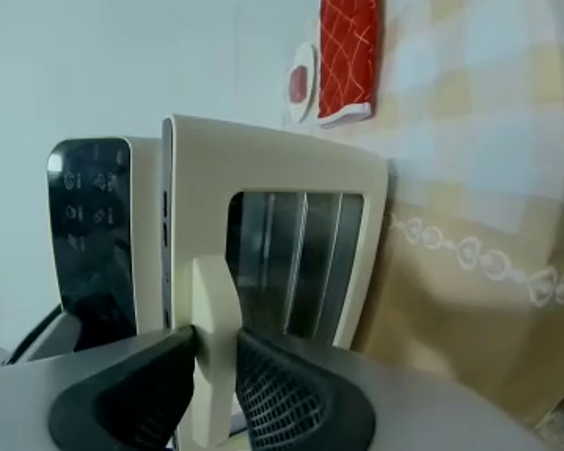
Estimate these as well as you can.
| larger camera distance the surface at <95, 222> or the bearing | bearing not visible |
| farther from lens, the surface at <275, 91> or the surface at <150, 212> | the surface at <275, 91> |
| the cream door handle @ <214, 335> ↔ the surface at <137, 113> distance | 63 cm |
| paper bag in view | no |
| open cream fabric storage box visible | no |
